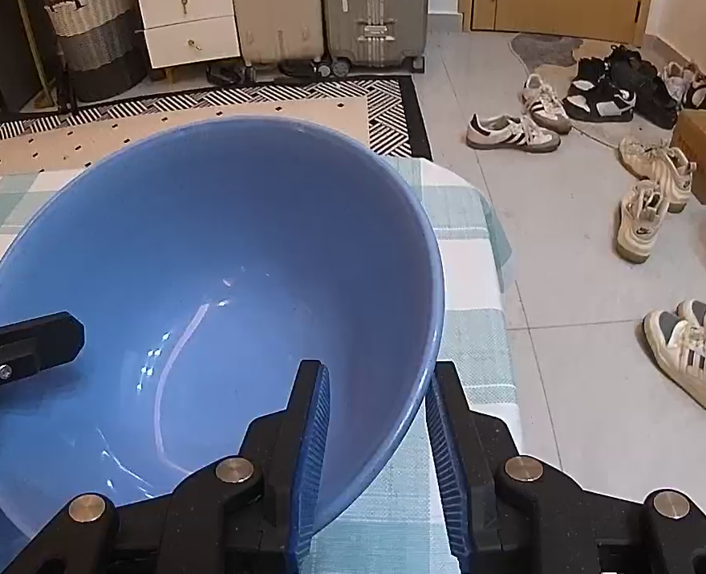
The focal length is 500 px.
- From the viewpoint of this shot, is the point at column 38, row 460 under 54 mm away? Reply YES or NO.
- NO
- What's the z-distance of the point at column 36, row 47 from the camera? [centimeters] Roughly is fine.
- roughly 173 cm
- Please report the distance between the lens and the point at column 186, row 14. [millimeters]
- roughly 1581 mm
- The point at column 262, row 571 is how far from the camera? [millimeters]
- roughly 66 mm
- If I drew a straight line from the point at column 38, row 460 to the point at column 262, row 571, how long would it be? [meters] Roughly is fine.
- roughly 0.11 m
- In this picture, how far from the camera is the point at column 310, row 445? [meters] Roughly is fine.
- roughly 0.09 m
